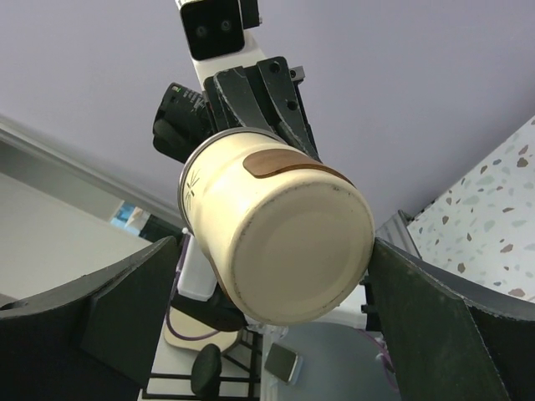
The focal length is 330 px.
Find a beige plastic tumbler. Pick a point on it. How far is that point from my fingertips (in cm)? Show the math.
Where the fingertips would meet: at (270, 245), depth ≈ 14.9 cm
Beige plastic tumbler: at (281, 225), depth ≈ 11.5 cm
Ahead = object depth - fingertip depth = 11.5 - 14.9 = -3.4 cm
Right of the fingertips ≈ 0.4 cm
Down from the fingertips ≈ -1.1 cm
Distance = √(ahead² + right² + down²) = √((-3.4)² + 0.4² + (-1.1)²) = 3.6 cm
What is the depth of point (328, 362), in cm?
74.5
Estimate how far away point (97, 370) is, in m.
0.085
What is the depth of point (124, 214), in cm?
299.9
